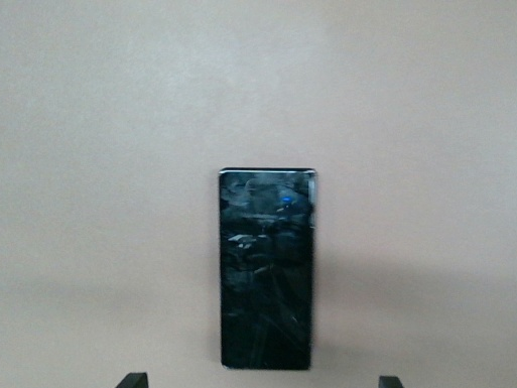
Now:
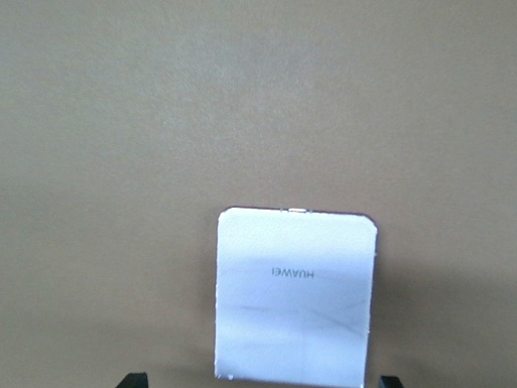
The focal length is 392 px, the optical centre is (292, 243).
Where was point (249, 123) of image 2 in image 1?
[218, 138]
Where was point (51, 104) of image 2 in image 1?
[83, 124]
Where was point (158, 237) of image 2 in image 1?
[158, 214]
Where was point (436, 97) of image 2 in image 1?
[340, 121]
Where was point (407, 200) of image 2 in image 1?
[323, 188]
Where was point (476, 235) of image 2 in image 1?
[368, 211]
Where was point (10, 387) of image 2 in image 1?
[55, 319]
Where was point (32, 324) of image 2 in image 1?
[70, 275]
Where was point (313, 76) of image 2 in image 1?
[260, 107]
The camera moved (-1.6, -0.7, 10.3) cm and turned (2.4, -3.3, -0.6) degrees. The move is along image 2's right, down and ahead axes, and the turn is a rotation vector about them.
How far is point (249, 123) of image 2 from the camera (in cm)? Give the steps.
Match in image 1: (218, 138)
Lens distortion: small
With the camera's turn undone = (218, 138) rotated by (-2.4, 3.3, 0.6) degrees = (243, 156)
Shift in y = 156 − 123 = 33 px
Pixels from centre = 156 − 243 = -87 px
Depth = (focal length × move down − pixels from centre × move ahead) / shift = (392 × (-0.7) − (-87) × 10.3) / 33 = (-274.4 − (-896.1)) / 33 = 621.7 / 33 = 18.8 cm
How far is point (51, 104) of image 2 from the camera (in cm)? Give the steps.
Match in image 1: (83, 124)
Lens distortion: small
With the camera's turn undone = (83, 124) rotated by (-2.4, 3.3, 0.6) degrees = (114, 143)
Shift in x = 114 − 51 = 63 px
Pixels from centre = 114 − 292 = -178 px
Depth = (focal length × move right − pixels from centre × move ahead) / shift = (392 × (-1.6) − (-178) × 10.3) / 63 = (-627.2 − (-1833.4)) / 63 = 1206.2 / 63 = 19.1 cm
